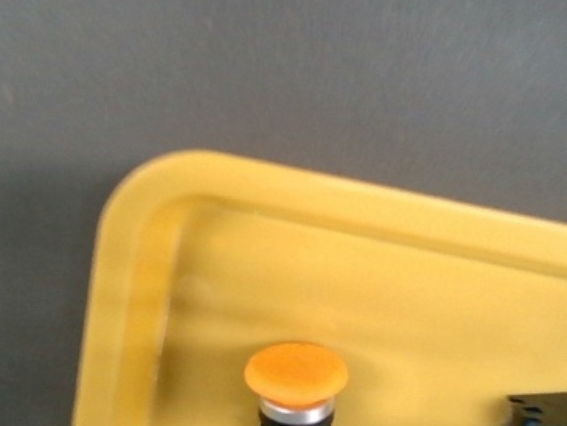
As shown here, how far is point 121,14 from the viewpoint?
0.743 feet

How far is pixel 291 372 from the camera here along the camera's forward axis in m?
0.222

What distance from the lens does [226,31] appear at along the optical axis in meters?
0.227

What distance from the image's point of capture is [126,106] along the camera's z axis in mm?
232

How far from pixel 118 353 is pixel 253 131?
0.328ft

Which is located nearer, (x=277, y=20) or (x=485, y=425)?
(x=277, y=20)

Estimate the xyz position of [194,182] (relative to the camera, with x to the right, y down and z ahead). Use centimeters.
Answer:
(-3.1, -1.0, 20.9)

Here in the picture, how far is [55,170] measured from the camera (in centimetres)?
23.7

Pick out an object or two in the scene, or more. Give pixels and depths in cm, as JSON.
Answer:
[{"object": "yellow tray", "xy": [149, 212], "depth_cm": 21.1}]

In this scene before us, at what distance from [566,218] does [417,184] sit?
2.31 inches

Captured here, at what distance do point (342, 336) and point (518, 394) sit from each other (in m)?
0.077

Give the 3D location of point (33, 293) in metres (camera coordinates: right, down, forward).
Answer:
(-0.106, 0.034, 0.246)

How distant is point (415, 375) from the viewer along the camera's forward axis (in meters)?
0.249

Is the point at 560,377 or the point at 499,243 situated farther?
the point at 560,377

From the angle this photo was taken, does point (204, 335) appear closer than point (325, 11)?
No

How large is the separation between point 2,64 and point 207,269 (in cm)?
11.3

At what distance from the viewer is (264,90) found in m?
0.231

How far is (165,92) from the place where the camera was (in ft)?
0.758
